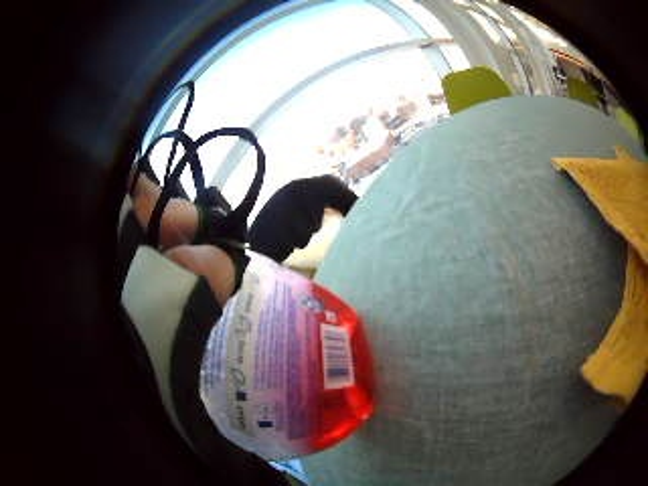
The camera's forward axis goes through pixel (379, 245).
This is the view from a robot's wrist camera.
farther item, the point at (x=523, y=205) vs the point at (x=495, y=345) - the point at (x=523, y=205)
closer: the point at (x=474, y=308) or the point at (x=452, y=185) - the point at (x=474, y=308)
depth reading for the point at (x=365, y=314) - 12.9 centimeters
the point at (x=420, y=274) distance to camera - 12.2 centimeters
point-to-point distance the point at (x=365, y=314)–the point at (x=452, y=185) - 14.8 centimeters
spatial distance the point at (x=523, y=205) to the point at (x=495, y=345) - 10.3 centimeters
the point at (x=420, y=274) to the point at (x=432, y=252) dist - 2.0 centimeters
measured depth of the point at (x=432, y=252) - 12.6 centimeters
